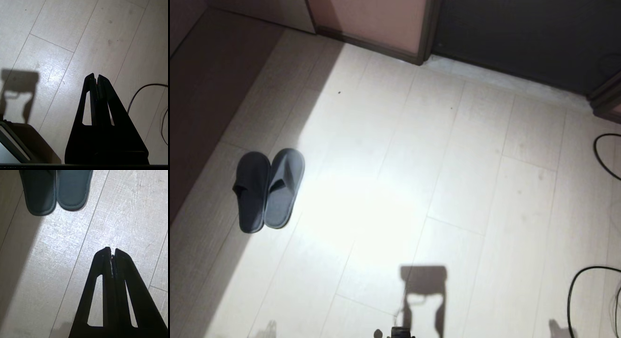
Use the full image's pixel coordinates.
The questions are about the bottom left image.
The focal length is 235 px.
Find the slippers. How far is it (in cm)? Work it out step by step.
Position in the image: (56, 173)
Edges: (19, 175), (92, 175)
Size in pixels = 92 - 19 = 73 px
Actual size ≈ 18.7 cm
Distance = focal length · actual size / size in pixels = 235 · 18.7 / 73 = 60.2 cm
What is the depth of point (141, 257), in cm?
60.5
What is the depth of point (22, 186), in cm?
61.5
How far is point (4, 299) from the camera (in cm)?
59.4
